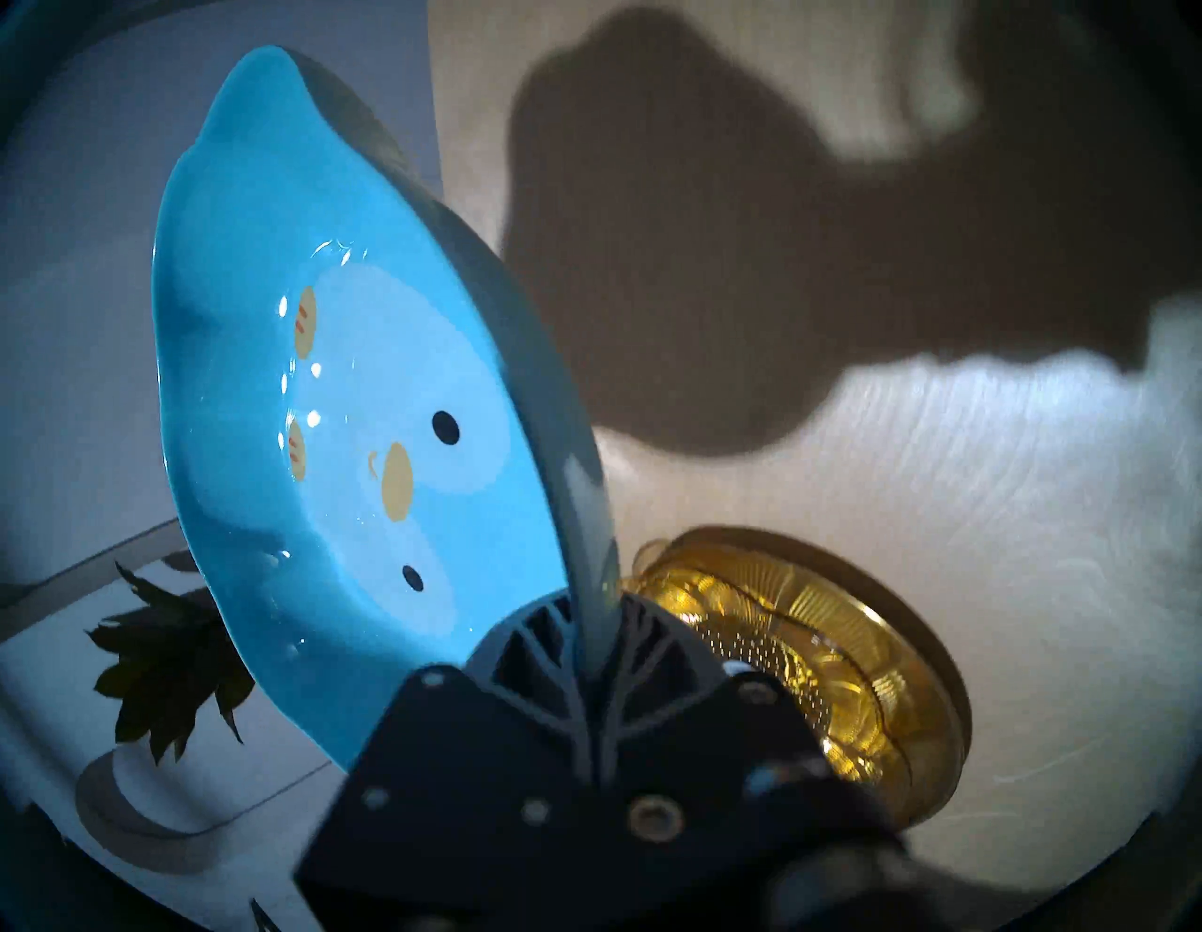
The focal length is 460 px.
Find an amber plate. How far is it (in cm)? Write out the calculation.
Pixel: (800, 651)
Opposite edges: (691, 529), (962, 768)
Size in the image = √((962 − 691)² + (768 − 529)²) = 361 px
Physical size ≈ 19.6 cm
Depth = focal length × physical size / size in the image = 460 × 19.6 / 361 = 25.0 cm
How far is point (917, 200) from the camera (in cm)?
13.8
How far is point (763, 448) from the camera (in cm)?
22.7
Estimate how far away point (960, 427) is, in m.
0.158
